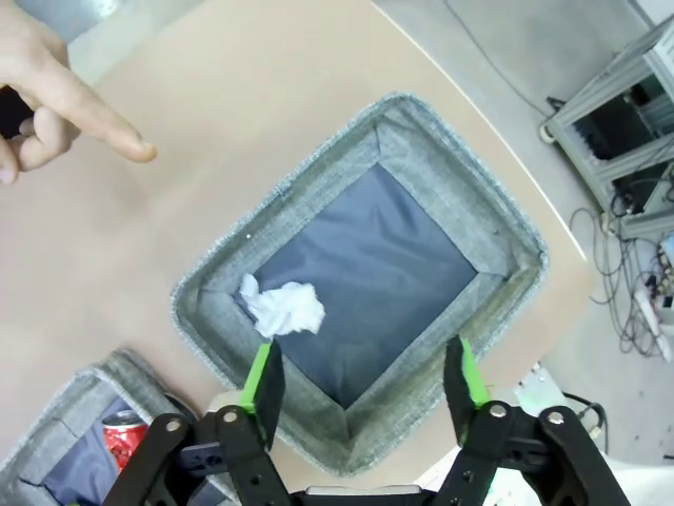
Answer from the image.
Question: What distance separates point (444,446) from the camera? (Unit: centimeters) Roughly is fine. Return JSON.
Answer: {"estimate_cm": 38}

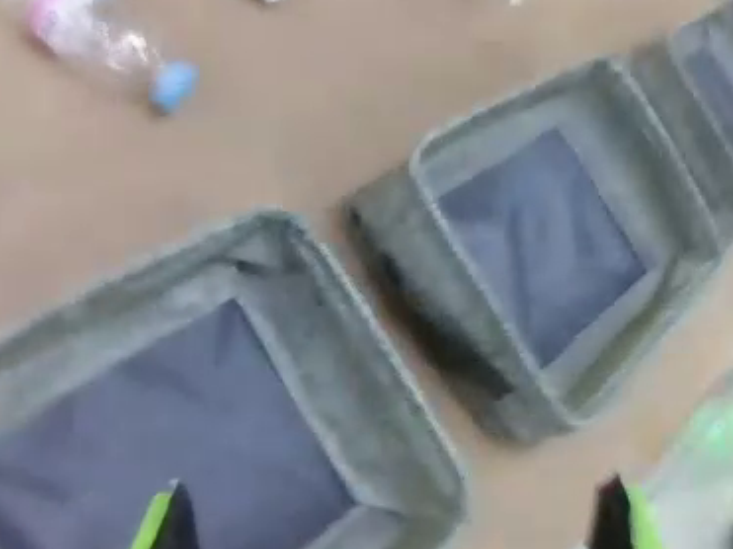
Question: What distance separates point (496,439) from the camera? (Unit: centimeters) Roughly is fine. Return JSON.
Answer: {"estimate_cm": 51}

